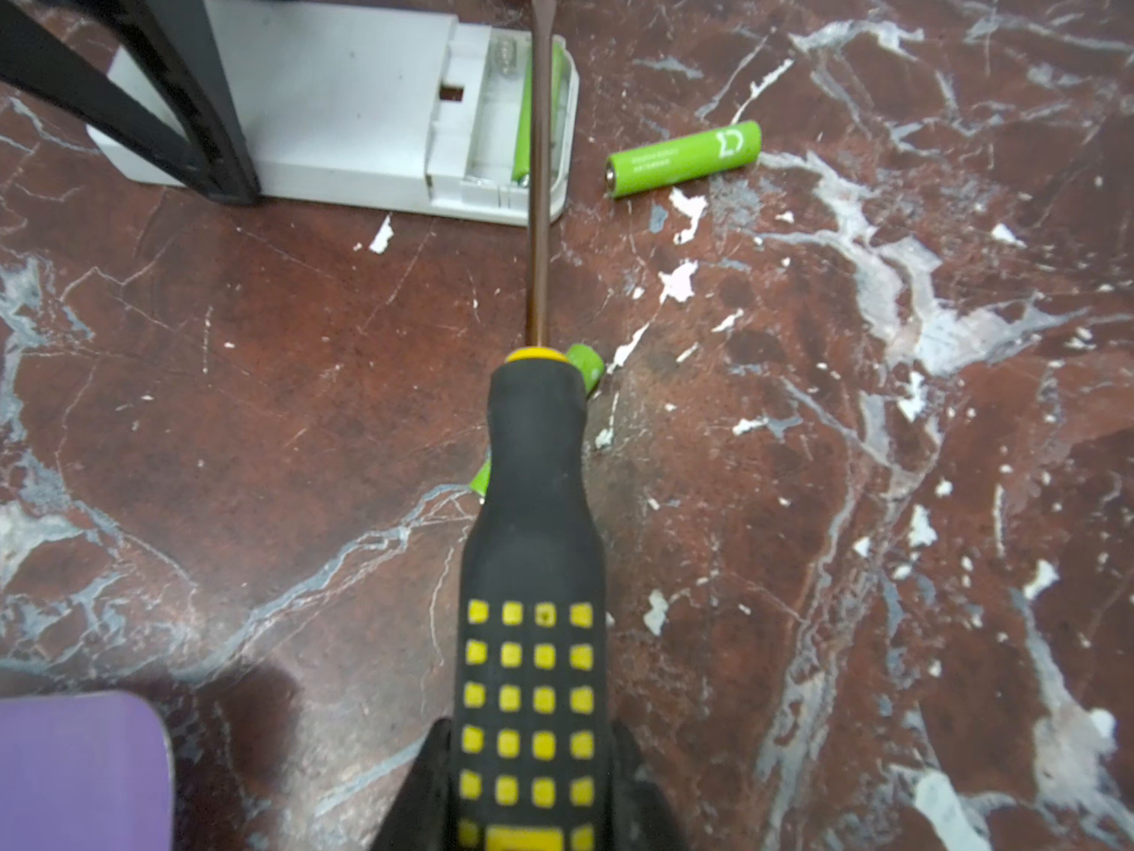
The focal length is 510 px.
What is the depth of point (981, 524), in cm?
12.3
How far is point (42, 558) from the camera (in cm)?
12.0
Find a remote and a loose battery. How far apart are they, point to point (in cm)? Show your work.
Remote: at (351, 103), depth ≈ 13.3 cm
Loose battery: at (681, 159), depth ≈ 14.0 cm
Difference in the image plane ≈ 8.9 cm
Depth difference = 14.0 - 13.3 = 0.7 cm
Straight-line distance = √(difference in the image plane² + depth difference²) = √(8.9² + 0.7²) = 8.9 cm
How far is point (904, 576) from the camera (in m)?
0.119
